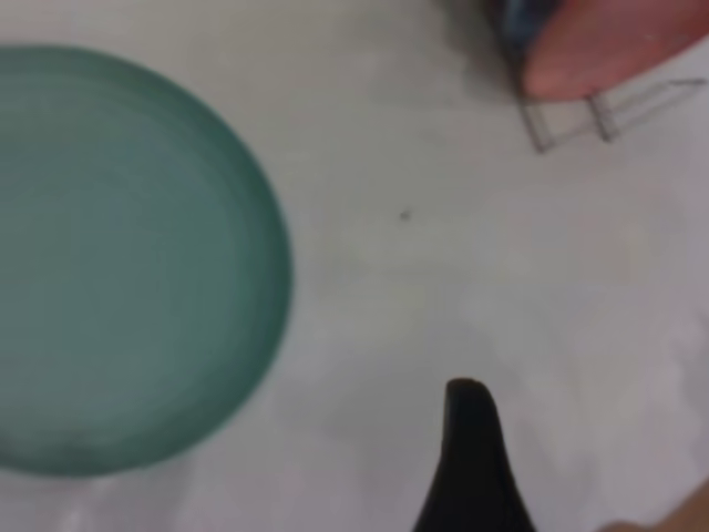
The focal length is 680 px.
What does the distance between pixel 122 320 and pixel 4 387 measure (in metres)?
0.057

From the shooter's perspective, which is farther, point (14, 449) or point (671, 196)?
point (671, 196)

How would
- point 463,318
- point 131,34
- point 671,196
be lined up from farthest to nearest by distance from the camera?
1. point 671,196
2. point 463,318
3. point 131,34

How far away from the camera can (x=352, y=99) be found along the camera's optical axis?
43.7cm

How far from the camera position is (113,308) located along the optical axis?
0.330 metres

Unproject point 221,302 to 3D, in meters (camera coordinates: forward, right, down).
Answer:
(0.359, -0.075, 0.015)

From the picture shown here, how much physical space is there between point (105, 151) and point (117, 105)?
25 mm

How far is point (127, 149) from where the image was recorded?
0.351 m

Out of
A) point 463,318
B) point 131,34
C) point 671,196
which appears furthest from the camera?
point 671,196

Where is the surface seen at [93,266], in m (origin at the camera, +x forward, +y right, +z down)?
(0.329, -0.129, -0.004)

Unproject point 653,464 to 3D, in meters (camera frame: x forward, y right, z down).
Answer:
(0.515, 0.219, 0.144)

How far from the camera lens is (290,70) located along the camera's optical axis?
16.43 inches

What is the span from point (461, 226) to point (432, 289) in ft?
0.178

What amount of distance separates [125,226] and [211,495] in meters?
0.140

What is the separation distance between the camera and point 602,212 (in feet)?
1.795

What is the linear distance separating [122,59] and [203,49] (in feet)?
0.184

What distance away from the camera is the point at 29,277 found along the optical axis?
31.3 centimetres

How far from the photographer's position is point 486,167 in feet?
1.601

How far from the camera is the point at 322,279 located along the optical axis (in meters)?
0.396

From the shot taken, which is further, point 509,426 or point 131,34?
point 509,426

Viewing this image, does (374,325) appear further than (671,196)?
No

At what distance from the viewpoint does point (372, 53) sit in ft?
1.493

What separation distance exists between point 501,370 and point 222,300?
198 mm
